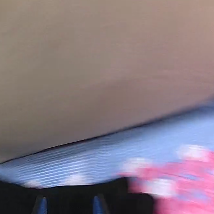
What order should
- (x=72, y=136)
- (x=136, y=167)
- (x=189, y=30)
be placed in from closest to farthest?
(x=189, y=30)
(x=136, y=167)
(x=72, y=136)

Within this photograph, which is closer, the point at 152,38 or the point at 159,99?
the point at 152,38

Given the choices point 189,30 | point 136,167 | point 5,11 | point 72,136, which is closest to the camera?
point 5,11

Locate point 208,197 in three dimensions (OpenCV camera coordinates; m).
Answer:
(0.126, 0.098, 0.201)

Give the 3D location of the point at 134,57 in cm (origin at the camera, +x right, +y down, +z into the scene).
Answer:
(3.3, -5.9, 23.3)

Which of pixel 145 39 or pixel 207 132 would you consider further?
pixel 207 132

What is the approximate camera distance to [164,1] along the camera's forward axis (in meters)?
0.20

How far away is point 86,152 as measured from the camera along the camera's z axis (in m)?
0.34

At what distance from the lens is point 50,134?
31.8cm

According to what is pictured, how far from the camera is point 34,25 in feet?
0.65

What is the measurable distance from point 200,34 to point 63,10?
164 mm

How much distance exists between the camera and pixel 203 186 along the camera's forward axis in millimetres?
217

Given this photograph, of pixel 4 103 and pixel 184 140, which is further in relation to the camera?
pixel 184 140

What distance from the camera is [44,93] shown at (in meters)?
0.25

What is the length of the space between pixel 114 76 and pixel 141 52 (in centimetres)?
4.5

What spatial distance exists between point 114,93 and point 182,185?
14.7 centimetres

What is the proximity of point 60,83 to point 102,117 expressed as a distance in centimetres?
9.0

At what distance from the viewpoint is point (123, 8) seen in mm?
199

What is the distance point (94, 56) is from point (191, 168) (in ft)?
0.61

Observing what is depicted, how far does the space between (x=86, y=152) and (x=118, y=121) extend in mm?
81

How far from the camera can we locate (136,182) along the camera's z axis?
0.26 meters

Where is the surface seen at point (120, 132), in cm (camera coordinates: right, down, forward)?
(2.5, 4.5, 35.7)

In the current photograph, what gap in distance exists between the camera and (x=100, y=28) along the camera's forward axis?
0.21 m
